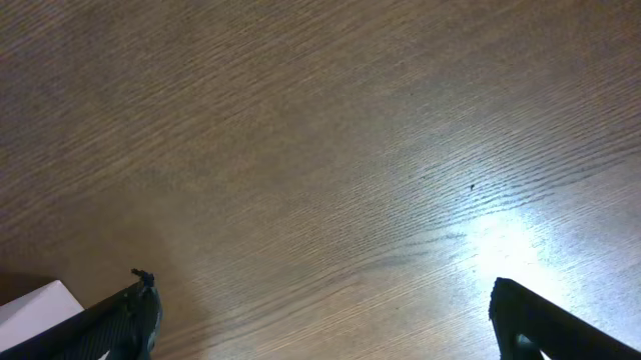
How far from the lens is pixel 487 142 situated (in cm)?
24.4

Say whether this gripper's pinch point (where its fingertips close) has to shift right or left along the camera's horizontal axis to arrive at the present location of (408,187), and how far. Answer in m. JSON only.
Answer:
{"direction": "right", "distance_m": 0.071}

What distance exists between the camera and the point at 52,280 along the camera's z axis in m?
0.27

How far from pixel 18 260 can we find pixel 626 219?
49.8 cm

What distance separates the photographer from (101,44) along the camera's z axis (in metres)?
0.22

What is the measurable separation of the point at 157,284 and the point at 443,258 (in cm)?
24.0

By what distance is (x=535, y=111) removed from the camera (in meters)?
0.24

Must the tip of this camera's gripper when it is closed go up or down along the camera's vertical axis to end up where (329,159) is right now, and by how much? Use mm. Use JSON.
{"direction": "up", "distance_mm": 49}

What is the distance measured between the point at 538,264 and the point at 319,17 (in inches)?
10.58

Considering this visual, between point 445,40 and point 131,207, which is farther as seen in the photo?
point 131,207

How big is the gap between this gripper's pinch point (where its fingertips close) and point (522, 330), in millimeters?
53

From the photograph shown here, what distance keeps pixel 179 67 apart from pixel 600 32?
0.29 m

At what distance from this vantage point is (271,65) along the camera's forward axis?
22.4 cm

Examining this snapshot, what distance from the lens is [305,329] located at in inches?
11.33

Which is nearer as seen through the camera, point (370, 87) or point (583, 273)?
point (370, 87)

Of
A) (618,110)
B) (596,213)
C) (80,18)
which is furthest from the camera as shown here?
(596,213)

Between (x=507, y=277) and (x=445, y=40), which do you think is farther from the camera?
(x=507, y=277)

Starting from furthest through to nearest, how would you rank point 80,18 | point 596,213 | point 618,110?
point 596,213 > point 618,110 > point 80,18

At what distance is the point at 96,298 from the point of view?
10.69 inches

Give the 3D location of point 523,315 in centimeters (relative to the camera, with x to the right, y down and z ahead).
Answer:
(5.1, 3.4, 7.9)

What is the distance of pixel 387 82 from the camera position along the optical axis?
0.23 meters

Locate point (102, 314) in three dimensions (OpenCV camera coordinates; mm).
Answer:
(-47, 30, 71)

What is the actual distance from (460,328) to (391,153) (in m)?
0.18

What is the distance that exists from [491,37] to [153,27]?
22.9 centimetres

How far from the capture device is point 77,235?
25.5 centimetres

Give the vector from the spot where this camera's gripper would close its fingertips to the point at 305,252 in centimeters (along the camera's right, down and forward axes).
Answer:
(-0.9, 2.5, 17.1)

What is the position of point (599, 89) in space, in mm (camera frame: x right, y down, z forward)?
(207, -66, 236)
